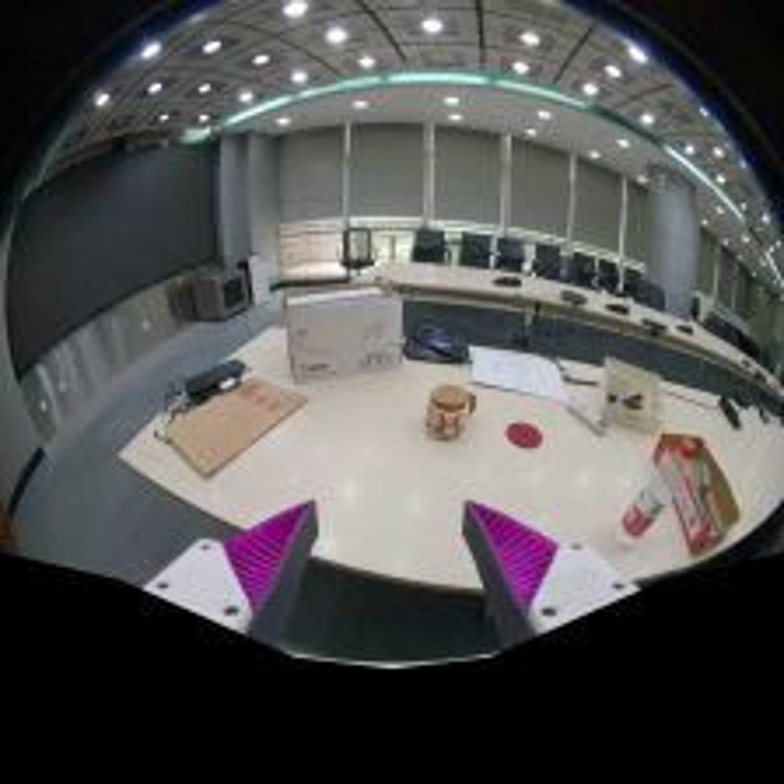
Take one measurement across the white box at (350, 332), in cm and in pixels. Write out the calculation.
Real size: about 30.4 cm
Edges: (290, 340), (401, 326)
Size in pixels = sqrt((401 - 290)^2 + (340 - 326)^2) = 112 px
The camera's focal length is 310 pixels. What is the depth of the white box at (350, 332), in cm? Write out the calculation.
Distance from the camera = focal length * real size / size in pixels = 310 * 30.4 / 112 = 84.1 cm
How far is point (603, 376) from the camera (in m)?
0.755
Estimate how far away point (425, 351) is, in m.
0.966
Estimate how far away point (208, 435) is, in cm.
61.9
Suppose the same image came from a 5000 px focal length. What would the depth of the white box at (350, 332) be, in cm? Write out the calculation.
Distance from the camera = focal length * real size / size in pixels = 5000 * 30.4 / 112 = 1357.1 cm
